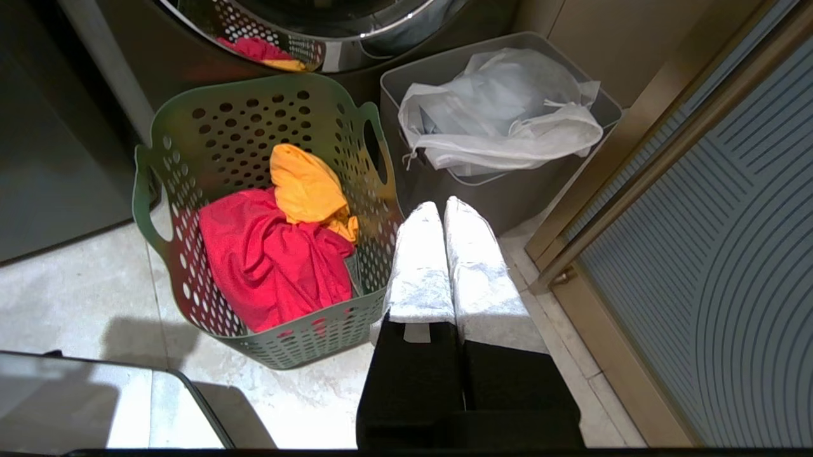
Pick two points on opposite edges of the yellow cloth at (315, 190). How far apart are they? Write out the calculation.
Physical size ≈ 10.8 cm
Edges: (306, 222), (324, 163)
Apparent size = √((324 - 306)² + (222 - 163)²) = 62 px
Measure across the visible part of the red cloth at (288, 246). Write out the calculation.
Physical size ≈ 19.1 cm
Edges: (213, 275), (332, 231)
Apparent size = √((332 - 213)² + (275 - 231)²) = 127 px
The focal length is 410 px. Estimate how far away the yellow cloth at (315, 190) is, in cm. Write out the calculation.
Depth = focal length × physical size / apparent size = 410 × 10.8 / 62 = 71.4 cm
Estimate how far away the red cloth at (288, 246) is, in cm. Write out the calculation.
Depth = focal length × physical size / apparent size = 410 × 19.1 / 127 = 61.7 cm
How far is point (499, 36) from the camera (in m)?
0.77
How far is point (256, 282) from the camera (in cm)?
62.3
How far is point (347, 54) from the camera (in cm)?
62.5
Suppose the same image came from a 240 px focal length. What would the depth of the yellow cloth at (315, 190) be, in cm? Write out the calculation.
Depth = focal length × physical size / apparent size = 240 × 10.8 / 62 = 41.8 cm
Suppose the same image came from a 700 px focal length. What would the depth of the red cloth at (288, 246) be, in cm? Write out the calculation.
Depth = focal length × physical size / apparent size = 700 × 19.1 / 127 = 105.3 cm
